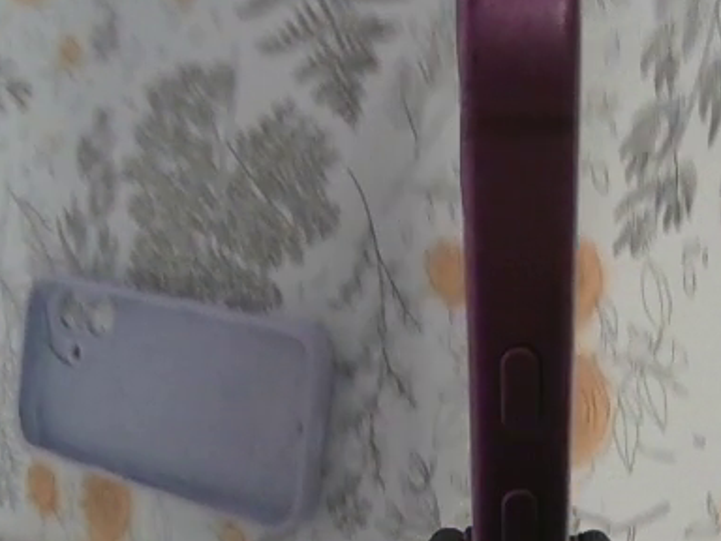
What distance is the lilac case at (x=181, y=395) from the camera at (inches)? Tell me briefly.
It's 13.2 in away.

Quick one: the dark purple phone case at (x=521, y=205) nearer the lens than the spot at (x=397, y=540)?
yes

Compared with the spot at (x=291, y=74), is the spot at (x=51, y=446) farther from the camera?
yes

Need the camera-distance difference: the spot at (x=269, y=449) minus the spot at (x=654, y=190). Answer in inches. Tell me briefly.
3.1 in more distance.

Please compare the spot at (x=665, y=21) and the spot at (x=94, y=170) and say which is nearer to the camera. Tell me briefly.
The spot at (x=665, y=21) sits closer.

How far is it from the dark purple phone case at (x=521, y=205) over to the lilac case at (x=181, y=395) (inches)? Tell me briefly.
It comes to 11.5 in.

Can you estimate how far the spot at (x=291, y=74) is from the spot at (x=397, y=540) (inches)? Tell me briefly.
Looks like 6.8 in.

